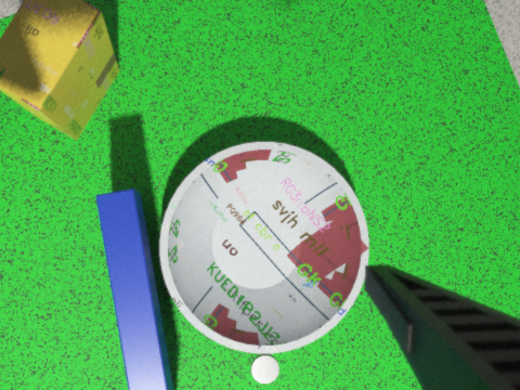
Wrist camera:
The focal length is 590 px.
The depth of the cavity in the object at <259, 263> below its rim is 3.4cm.
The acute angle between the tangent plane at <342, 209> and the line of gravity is 35 degrees.
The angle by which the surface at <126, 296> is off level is 0 degrees.
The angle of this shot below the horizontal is 80 degrees.
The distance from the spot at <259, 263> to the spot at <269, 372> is 7.4cm.
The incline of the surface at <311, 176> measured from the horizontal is 53 degrees.
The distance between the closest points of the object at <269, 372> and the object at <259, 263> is 3.1cm.
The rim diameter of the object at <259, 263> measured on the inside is 12.0cm.
